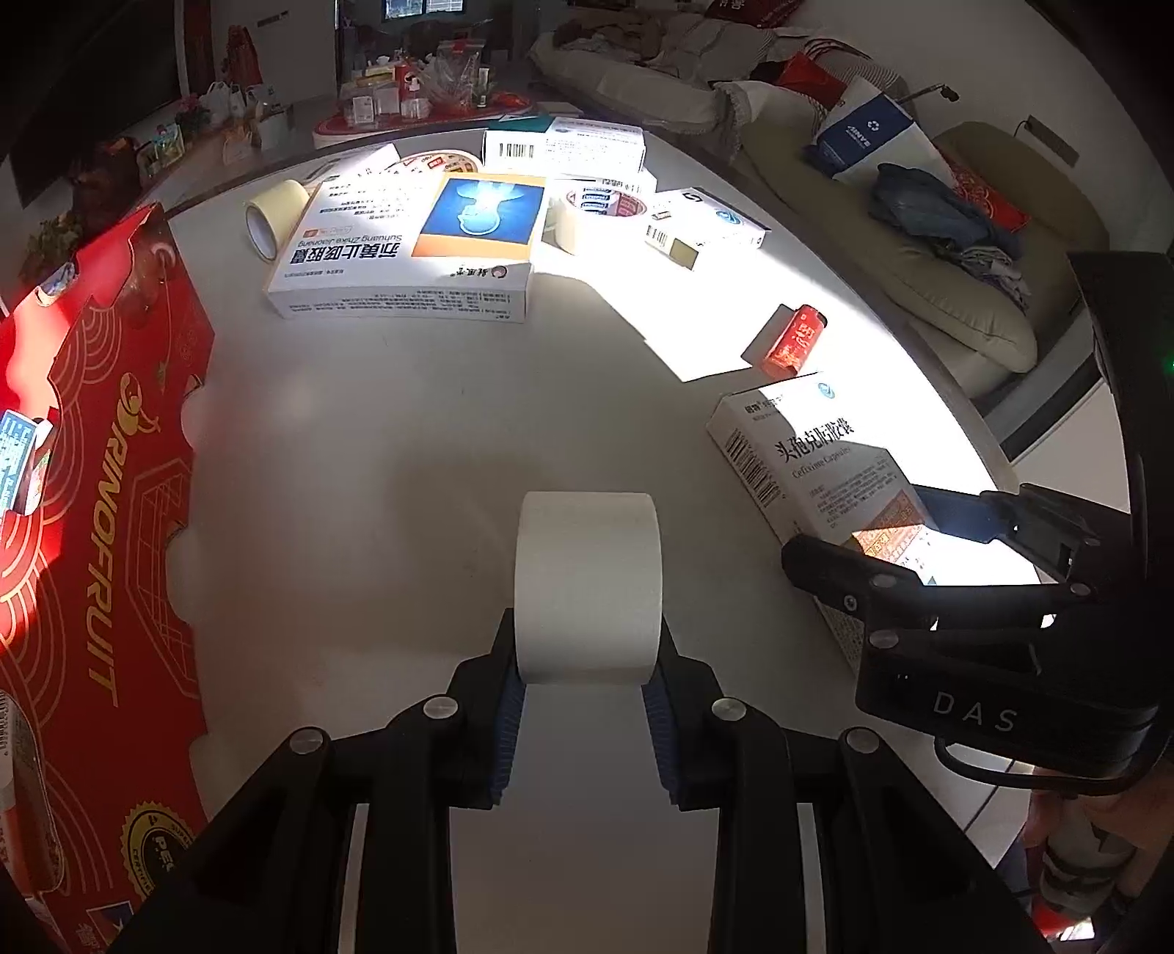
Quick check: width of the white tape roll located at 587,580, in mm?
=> 29
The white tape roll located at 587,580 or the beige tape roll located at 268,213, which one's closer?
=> white tape roll
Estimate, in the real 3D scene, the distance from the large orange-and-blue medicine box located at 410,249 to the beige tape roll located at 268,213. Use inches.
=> 5
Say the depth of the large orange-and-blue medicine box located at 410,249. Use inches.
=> 6
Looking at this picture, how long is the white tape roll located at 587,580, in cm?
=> 4
